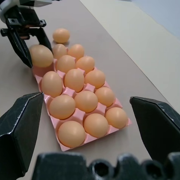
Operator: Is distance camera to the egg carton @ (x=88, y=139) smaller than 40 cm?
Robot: yes
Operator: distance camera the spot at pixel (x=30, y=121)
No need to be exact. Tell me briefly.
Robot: Depth: 7 cm.
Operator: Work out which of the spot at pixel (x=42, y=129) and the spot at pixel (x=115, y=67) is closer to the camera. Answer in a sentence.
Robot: The nearer one is the spot at pixel (x=42, y=129).
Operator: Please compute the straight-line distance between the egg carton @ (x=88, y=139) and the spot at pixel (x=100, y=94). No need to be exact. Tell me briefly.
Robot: Looks like 9 cm.
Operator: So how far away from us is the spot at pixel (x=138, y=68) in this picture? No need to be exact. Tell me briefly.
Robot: Roughly 46 cm.
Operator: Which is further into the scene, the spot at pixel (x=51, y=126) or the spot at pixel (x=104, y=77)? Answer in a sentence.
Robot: I'd go with the spot at pixel (x=104, y=77).
